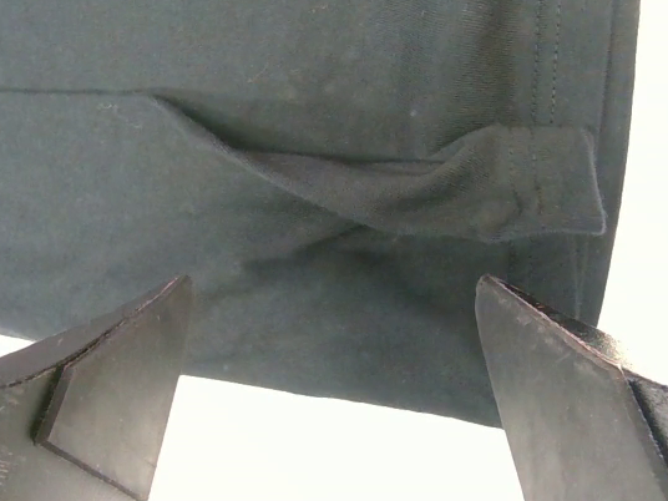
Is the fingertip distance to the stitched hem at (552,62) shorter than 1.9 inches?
No

